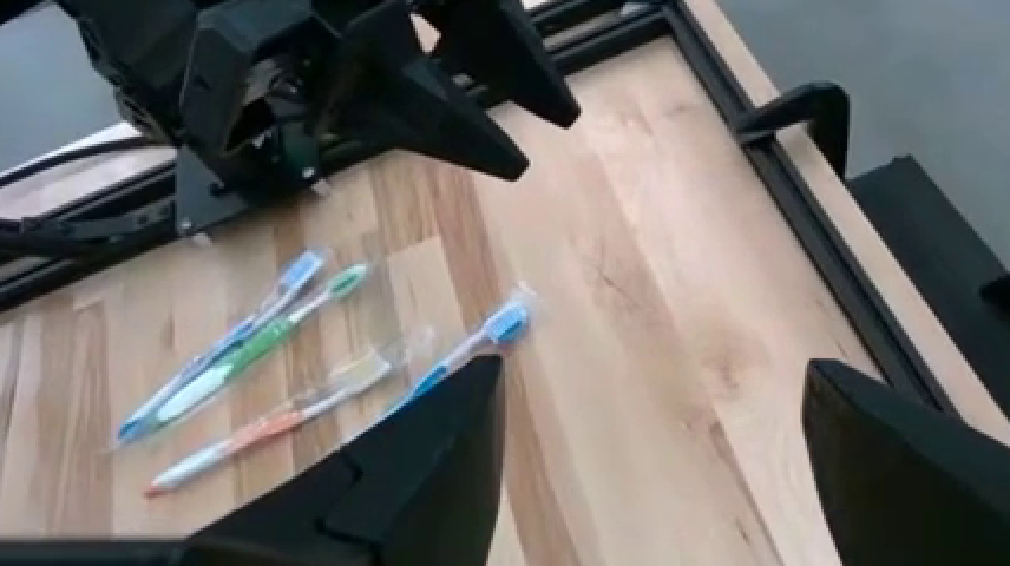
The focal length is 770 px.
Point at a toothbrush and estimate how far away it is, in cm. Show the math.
Position in the image: (260, 345)
Endpoints: (156, 421), (366, 265)
Span in pixels = √((366 - 156)² + (421 - 265)²) = 262 px
True span ≈ 18.0 cm
Distance from the camera = focal length × true span / span in pixels = 770 × 18.0 / 262 = 52.9 cm
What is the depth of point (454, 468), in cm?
8.0
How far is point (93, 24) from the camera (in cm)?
48.2
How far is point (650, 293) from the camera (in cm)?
50.2
